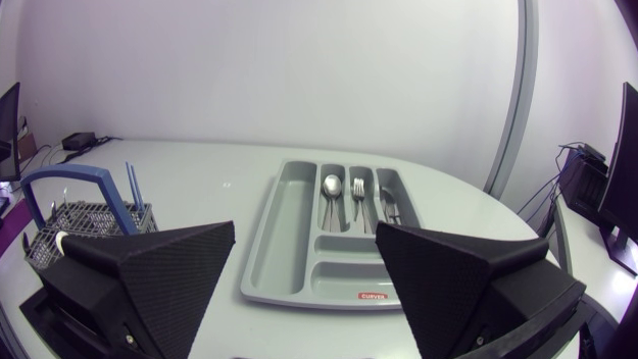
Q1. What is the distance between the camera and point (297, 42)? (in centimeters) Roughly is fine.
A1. 61

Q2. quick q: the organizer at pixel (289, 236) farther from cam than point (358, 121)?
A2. No.

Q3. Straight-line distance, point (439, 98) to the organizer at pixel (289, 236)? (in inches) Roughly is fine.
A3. 26

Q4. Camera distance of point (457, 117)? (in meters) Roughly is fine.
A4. 0.71

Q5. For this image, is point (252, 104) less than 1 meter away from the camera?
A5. Yes.

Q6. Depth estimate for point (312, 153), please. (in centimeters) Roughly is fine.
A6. 74

